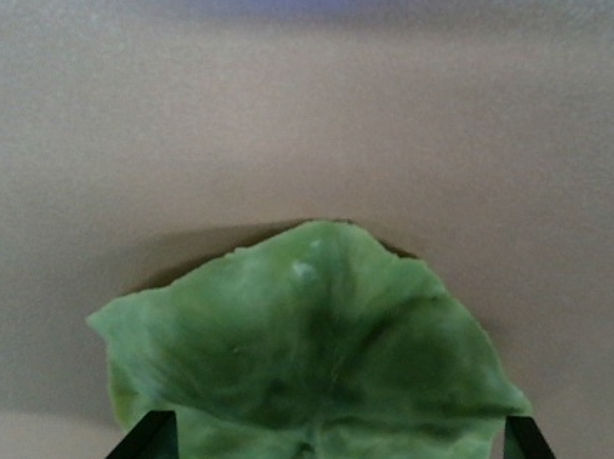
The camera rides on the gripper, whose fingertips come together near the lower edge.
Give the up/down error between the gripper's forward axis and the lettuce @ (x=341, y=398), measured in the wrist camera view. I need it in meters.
up: 0.02m
